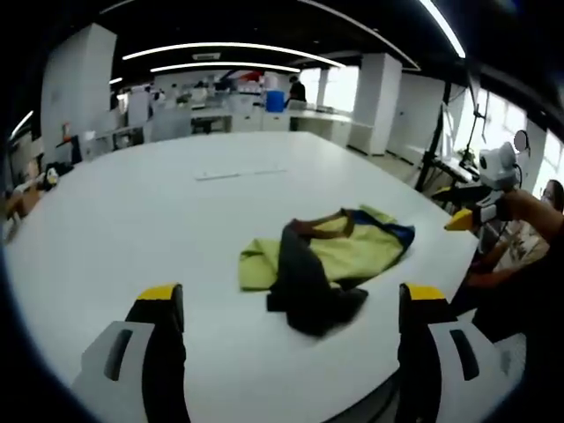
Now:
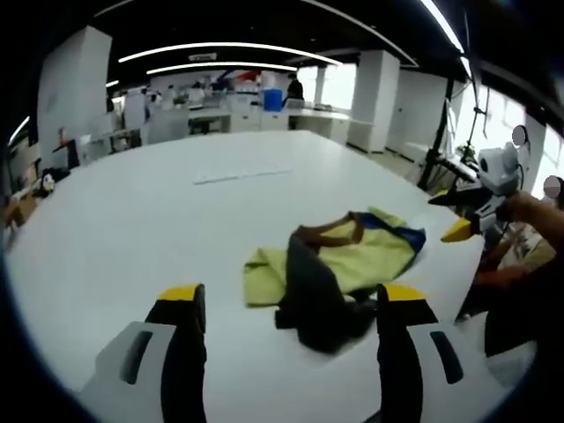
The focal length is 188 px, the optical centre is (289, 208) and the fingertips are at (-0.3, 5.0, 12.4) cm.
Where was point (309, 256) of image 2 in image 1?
[300, 247]
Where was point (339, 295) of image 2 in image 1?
[326, 282]
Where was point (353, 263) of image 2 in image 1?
[342, 255]
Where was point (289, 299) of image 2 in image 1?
[280, 285]
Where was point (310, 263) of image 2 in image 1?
[301, 253]
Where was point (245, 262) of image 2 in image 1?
[241, 250]
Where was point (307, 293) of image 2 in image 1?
[296, 280]
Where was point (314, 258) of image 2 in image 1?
[304, 249]
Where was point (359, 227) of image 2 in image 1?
[350, 223]
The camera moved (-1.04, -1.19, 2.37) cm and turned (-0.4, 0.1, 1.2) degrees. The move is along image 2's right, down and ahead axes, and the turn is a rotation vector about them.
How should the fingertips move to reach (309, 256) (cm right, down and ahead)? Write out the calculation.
Match in image 1: (300, 247)
Lens distortion: too large to triangulate
Depth: about 23.5 cm
Right of the camera: about 2.6 cm
Down from the camera: about 6.2 cm
From the fingertips = (right, down, depth) - fingertips = (2.6, 6.2, 23.5) - (-0.3, 5.0, 12.4) = (2.9, 1.2, 11.1) cm
Between the fingers? no
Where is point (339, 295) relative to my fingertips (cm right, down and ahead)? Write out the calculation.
Match in image 1: (326, 282)
Lens distortion: too large to triangulate
Depth: about 18.1 cm
Right of the camera: about 5.4 cm
Down from the camera: about 9.4 cm
From the fingertips = (right, down, depth) - fingertips = (5.4, 9.4, 18.1) - (-0.3, 5.0, 12.4) = (5.7, 4.4, 5.7) cm
Between the fingers? no
